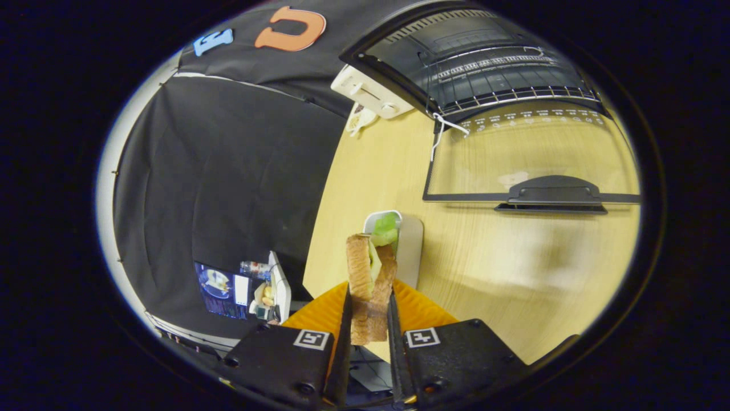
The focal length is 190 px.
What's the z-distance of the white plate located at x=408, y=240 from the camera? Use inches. 8.8 inches
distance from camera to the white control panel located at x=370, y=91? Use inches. 10.6 inches
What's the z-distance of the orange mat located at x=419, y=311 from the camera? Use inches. 3.6 inches
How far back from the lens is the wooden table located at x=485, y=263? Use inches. 7.0 inches
